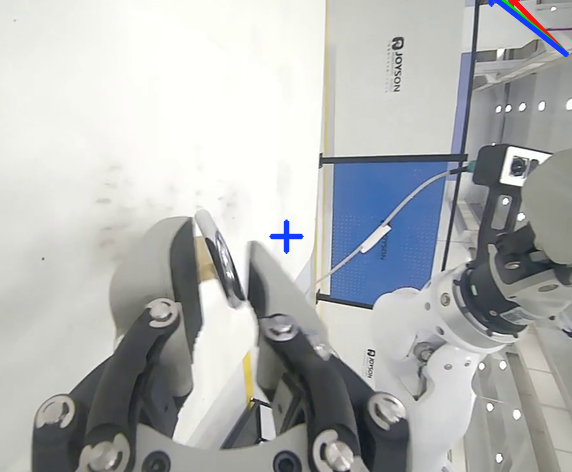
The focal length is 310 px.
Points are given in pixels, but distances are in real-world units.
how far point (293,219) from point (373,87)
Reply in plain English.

The distance of point (293,219) from point (373,87) is about 2.51 metres.

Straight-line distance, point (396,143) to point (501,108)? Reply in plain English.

A string stretched from point (396,143) to point (501,108) would measure 4.17 metres.

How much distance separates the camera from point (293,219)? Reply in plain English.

The scene depth at point (293,219) is 0.44 metres.

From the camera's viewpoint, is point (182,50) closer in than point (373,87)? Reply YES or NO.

YES.

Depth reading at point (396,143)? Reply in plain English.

Along the camera's viewing axis, point (396,143) is 2.69 metres out.

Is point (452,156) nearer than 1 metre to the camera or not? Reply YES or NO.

NO.

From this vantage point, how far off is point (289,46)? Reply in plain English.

In this image, the depth of point (289,46) is roughly 0.34 metres.

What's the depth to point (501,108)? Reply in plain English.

The camera sees point (501,108) at a depth of 5.63 metres.

